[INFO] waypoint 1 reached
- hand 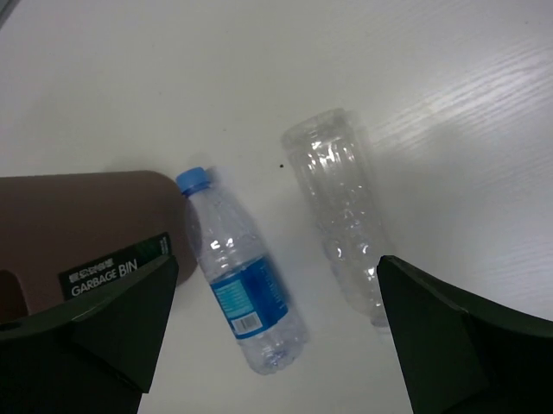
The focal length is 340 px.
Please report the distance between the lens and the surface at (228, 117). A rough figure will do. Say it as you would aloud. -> Three hundred sixty-two millimetres
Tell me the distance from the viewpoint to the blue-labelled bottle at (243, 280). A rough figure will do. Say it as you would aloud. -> Three hundred thirty-six millimetres
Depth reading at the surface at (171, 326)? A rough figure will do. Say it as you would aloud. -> Four hundred seventy-one millimetres
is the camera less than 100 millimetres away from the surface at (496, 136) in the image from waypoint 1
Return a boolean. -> False
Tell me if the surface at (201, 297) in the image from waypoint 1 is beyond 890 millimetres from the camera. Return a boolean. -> False
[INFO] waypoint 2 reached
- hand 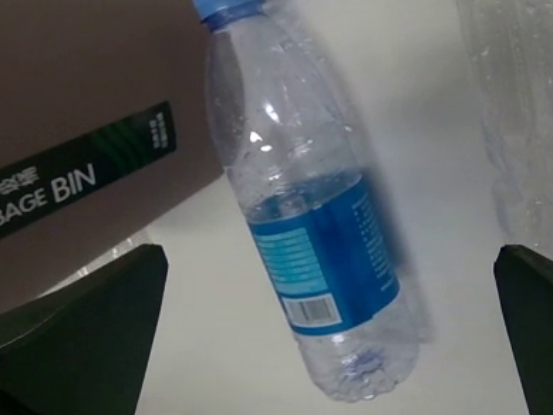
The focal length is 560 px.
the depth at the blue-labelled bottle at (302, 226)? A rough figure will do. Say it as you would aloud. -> Two hundred sixty-three millimetres
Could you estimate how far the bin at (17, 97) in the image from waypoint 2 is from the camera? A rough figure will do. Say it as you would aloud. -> Two hundred thirty-one millimetres
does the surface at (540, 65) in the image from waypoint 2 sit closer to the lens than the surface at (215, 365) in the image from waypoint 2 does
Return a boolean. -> True
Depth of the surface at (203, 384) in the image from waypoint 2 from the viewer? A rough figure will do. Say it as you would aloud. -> Five hundred nineteen millimetres
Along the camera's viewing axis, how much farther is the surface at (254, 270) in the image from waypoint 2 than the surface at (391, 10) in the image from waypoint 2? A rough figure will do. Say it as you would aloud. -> One hundred fifty-five millimetres
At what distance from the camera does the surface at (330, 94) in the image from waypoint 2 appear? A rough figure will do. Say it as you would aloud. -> Two hundred seventy-eight millimetres
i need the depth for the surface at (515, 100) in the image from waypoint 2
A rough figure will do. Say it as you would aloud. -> Two hundred twenty-three millimetres
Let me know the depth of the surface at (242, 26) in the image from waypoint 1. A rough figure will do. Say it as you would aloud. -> Three hundred thirty-three millimetres
